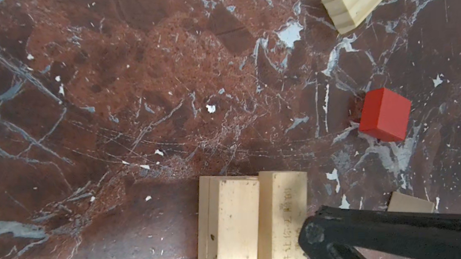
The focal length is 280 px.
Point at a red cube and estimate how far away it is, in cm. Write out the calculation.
Location: (387, 108)
Edge pixels: (362, 110), (408, 119)
Size in pixels = sqrt((408 - 362)^2 + (119 - 110)^2) = 47 px
Real size ≈ 3.4 cm
Distance = focal length * real size / size in pixels = 280 * 3.4 / 47 = 20.3 cm
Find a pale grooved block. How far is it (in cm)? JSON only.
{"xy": [284, 186], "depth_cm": 16.2}
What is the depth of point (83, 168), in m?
0.154
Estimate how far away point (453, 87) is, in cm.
25.6
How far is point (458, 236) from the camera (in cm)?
10.4
